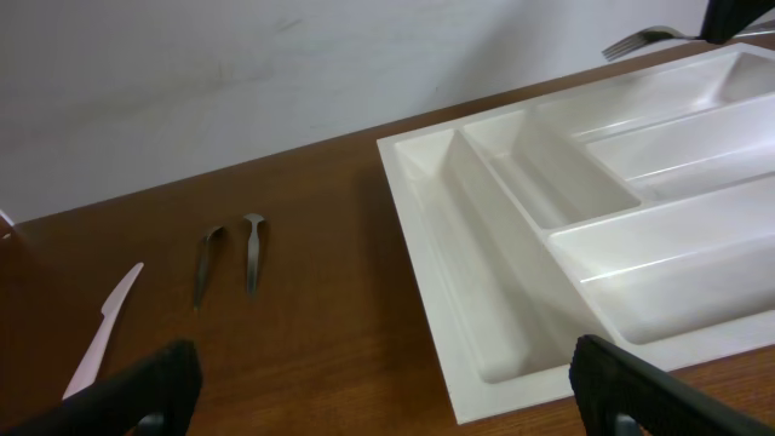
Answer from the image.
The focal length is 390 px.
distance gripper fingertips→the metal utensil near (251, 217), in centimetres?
42
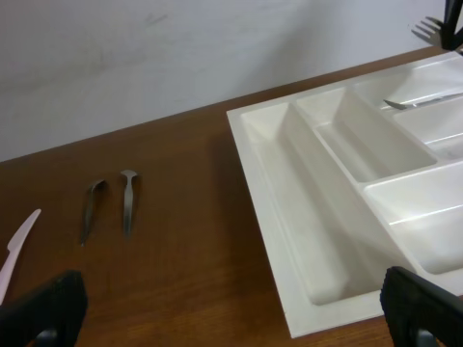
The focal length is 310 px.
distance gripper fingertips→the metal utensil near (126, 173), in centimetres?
42
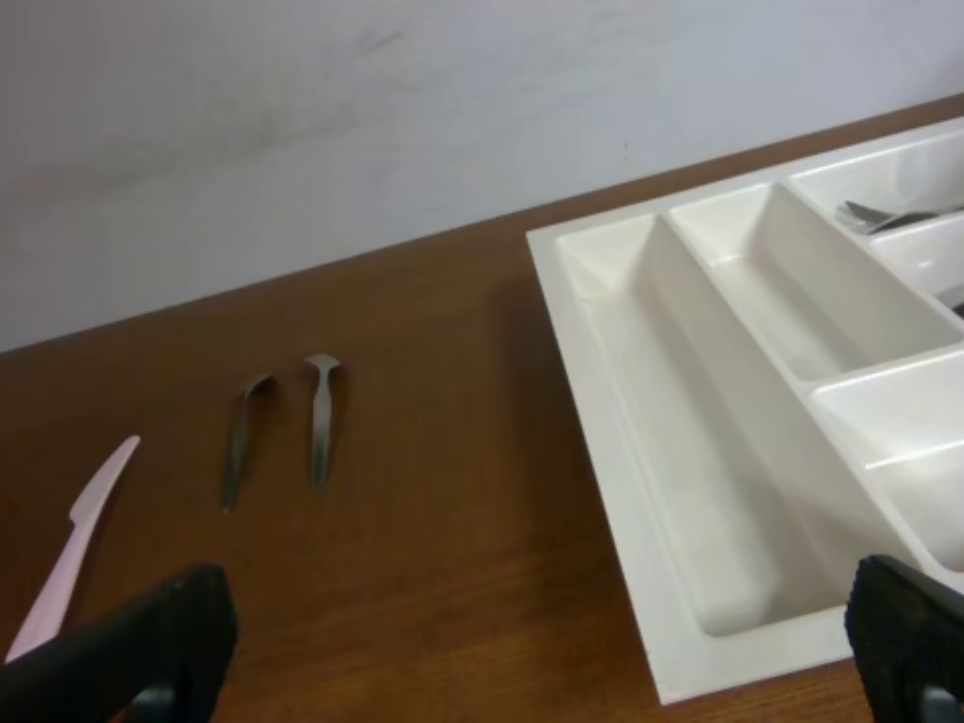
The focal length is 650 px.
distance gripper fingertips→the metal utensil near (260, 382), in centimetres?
42
